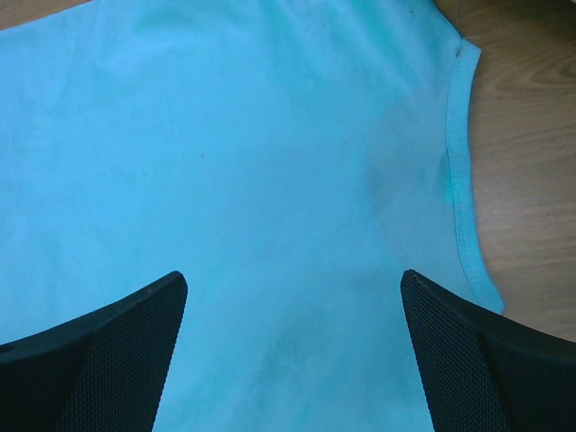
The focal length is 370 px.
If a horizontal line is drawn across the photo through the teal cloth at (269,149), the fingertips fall below it.
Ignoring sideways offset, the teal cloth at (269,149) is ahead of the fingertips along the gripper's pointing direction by 6.7 inches.
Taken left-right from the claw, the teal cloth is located 0.9 inches left.
